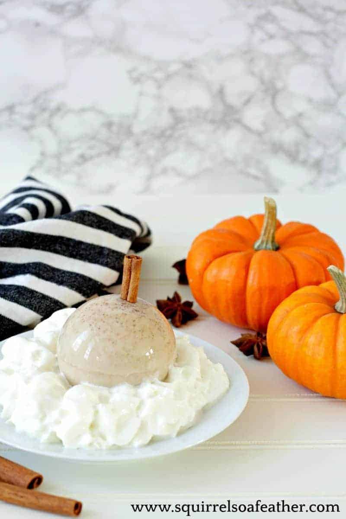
**Say which is nearer to the lens: the star anise at (x=177, y=309) or the cinnamon stick at (x=130, y=277).**
cinnamon stick

**Say which is nearer to the lens: the tan sphere at (x=116, y=343) or the pumpkin stem at (x=268, y=228).**
tan sphere

**Say which is nearer to the lens: the point at (x=157, y=336) or the point at (x=198, y=224).**
point at (x=157, y=336)

**Compute the depth of the point at (x=260, y=396) in camera coordinates. Give it in mm. No need to be exact.**
588

**How far is the point at (x=180, y=411) from me, looking through this camera, in mm? No need to be exact.**
521

**how far is the star anise at (x=177, y=309) from the pumpkin stem at (x=268, y=228) in real life
Give it in mm. No need to be exact.**
83

